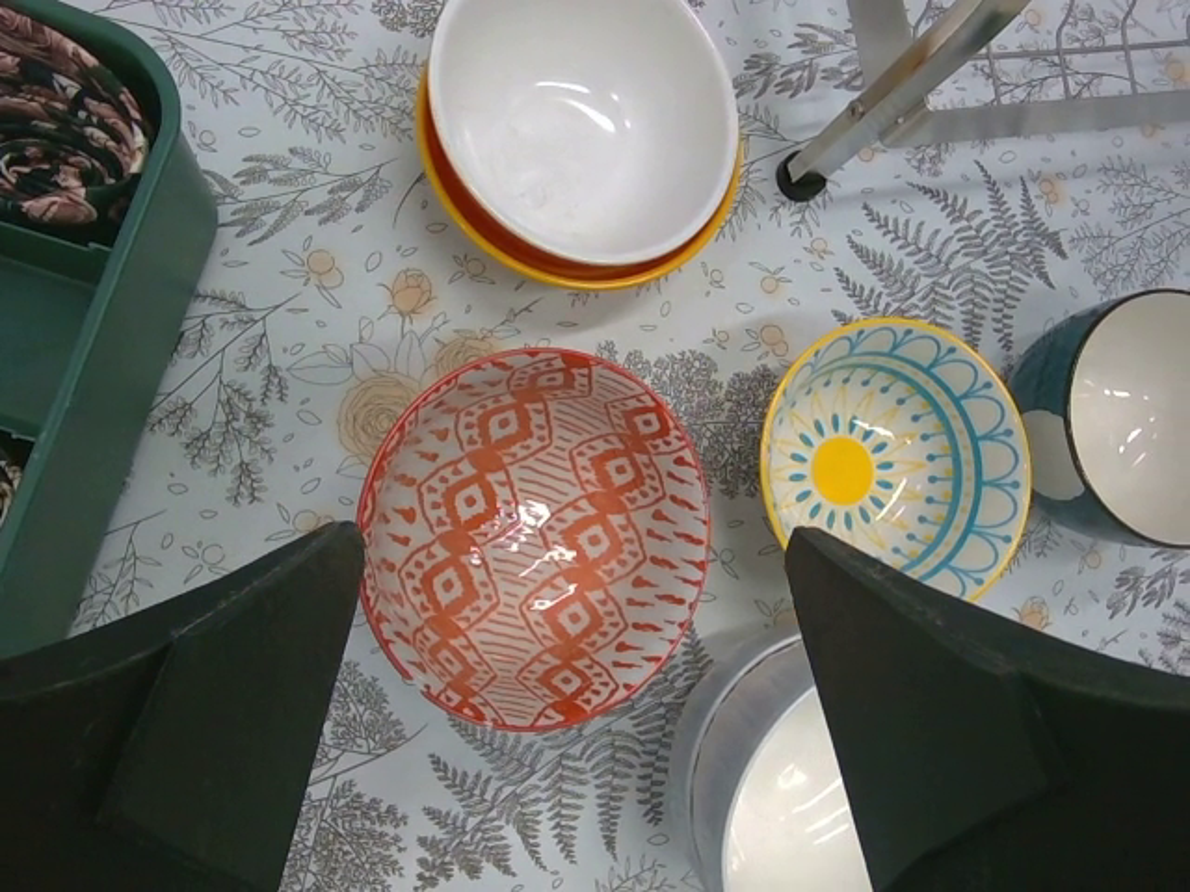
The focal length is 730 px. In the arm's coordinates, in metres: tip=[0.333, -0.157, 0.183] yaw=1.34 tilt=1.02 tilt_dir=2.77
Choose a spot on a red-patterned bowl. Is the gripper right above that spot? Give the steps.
Red-patterned bowl: pixel (534, 521)
Spot straight below the gripper: (501, 541)
Error right in the image ≈ 0.012 m
Error up in the image ≈ 0.007 m
Image right, in the arm's axes = (cos(yaw), sin(yaw)) = (cos(1.34), sin(1.34)) = (0.229, 0.973)
Image up, in the arm's axes = (-sin(yaw), cos(yaw)) = (-0.973, 0.229)
Move = error right * image right + error up * image up = 0.012 * (0.229, 0.973) + 0.007 * (-0.973, 0.229) = (-0.004, 0.013) m
New position = tip + move = (0.333, -0.157) + (-0.004, 0.013) = (0.329, -0.144) m
Distance to move = sqrt((-0.004)^2 + 0.013^2) = 0.014 m
Lined up (within 0.02 m)? 0.014 < 0.02, so yes
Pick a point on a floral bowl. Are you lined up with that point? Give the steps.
Floral bowl: pixel (895, 450)
Spot straight below the gripper: (501, 541)
Error right in the image ≈ 0.183 m
Error up in the image ≈ 0.042 m
Image right, in the arm's axes = (cos(yaw), sin(yaw)) = (cos(1.34), sin(1.34)) = (0.229, 0.973)
Image up, in the arm's axes = (-sin(yaw), cos(yaw)) = (-0.973, 0.229)
Move = error right * image right + error up * image up = 0.183 * (0.229, 0.973) + 0.042 * (-0.973, 0.229) = (0.001, 0.188) m
New position = tip + move = (0.333, -0.157) + (0.001, 0.188) = (0.334, 0.031) m
Distance to move = sqrt(0.001^2 + 0.188^2) = 0.188 m
Lined up (within 0.02 m)? 0.188 >= 0.02, so no
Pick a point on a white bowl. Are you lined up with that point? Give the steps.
White bowl: pixel (584, 112)
Spot straight below the gripper: (501, 541)
Error right in the image ≈ 0.032 m
Error up in the image ≈ 0.176 m
Image right, in the arm's axes = (cos(yaw), sin(yaw)) = (cos(1.34), sin(1.34)) = (0.229, 0.973)
Image up, in the arm's axes = (-sin(yaw), cos(yaw)) = (-0.973, 0.229)
Move = error right * image right + error up * image up = 0.032 * (0.229, 0.973) + 0.176 * (-0.973, 0.229) = (-0.164, 0.071) m
New position = tip + move = (0.333, -0.157) + (-0.164, 0.071) = (0.169, -0.086) m
Distance to move = sqrt((-0.164)^2 + 0.071^2) = 0.179 m
Lined up (within 0.02 m)? 0.179 >= 0.02, so no
